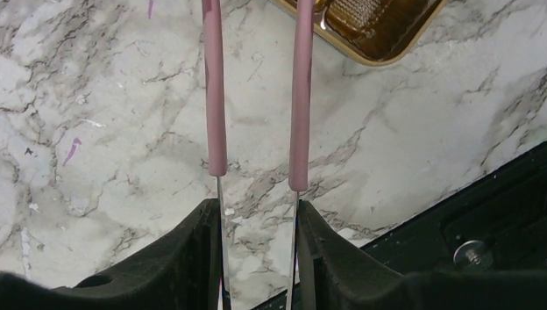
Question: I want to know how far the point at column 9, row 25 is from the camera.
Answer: 25.8 cm

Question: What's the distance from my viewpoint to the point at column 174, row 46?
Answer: 25.7 cm

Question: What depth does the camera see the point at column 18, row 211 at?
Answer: 30.3 cm

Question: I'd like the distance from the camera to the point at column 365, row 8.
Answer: 23.9 cm

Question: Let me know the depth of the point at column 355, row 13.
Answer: 24.0 cm

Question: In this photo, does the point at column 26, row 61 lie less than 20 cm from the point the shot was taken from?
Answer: Nope

